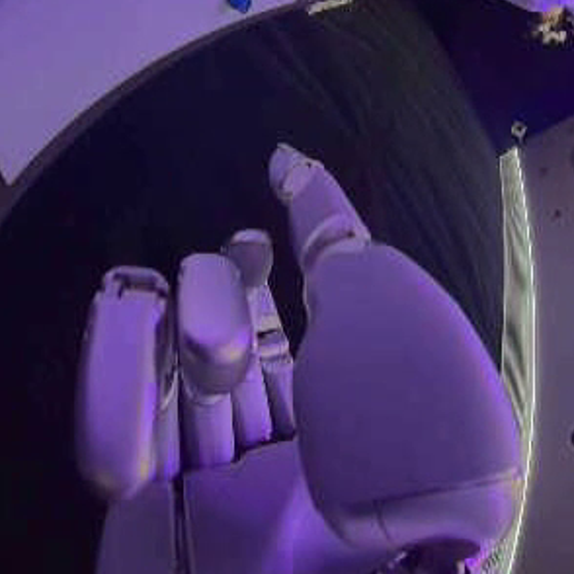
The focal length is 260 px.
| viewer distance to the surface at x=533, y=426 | 95 cm |
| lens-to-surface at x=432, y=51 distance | 159 cm |
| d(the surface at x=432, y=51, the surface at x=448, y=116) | 61 cm |
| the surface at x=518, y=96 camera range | 156 cm |
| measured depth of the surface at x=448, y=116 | 144 cm |
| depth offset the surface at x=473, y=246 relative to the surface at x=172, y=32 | 110 cm |
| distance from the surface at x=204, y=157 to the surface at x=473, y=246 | 144 cm |
